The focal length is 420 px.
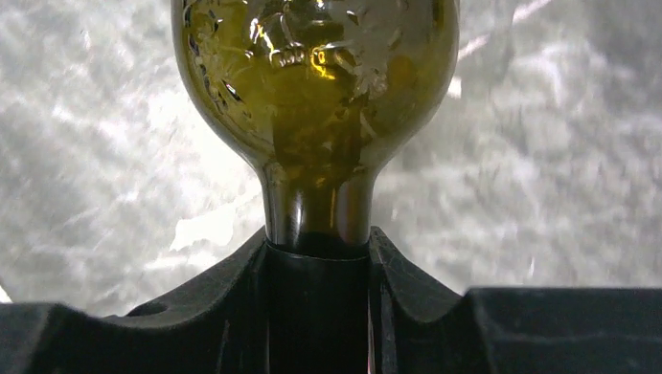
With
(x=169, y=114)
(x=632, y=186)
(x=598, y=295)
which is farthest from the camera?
(x=169, y=114)

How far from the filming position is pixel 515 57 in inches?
6.46

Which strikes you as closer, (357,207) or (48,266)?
(357,207)

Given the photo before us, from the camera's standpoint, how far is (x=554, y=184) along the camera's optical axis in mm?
171

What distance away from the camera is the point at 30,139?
21.1cm

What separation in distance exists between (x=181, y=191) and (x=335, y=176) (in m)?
0.11

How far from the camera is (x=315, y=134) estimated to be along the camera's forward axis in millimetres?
113

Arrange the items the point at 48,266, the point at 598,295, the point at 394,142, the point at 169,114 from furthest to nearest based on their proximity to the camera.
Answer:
the point at 48,266, the point at 169,114, the point at 394,142, the point at 598,295

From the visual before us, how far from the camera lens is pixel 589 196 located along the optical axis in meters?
0.17

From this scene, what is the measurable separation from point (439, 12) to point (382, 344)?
88 mm

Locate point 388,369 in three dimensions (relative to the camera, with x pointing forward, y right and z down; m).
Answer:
(0.082, 0.011, 0.036)

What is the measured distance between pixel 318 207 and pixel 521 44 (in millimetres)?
110

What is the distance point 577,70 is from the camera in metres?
0.16

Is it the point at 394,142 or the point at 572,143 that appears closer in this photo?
the point at 394,142

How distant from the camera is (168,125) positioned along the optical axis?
0.645 feet

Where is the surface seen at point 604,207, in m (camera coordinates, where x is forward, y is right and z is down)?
(0.169, 0.114, 0.008)

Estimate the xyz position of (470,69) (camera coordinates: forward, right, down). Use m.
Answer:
(0.168, 0.057, -0.048)

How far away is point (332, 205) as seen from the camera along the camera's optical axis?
0.397 feet

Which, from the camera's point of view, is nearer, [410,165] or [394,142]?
[394,142]

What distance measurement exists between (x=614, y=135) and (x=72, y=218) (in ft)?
0.84

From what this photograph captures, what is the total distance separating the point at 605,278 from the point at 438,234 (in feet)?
0.24

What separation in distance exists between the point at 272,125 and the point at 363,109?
0.03 m

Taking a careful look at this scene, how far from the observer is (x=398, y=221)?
18.6cm
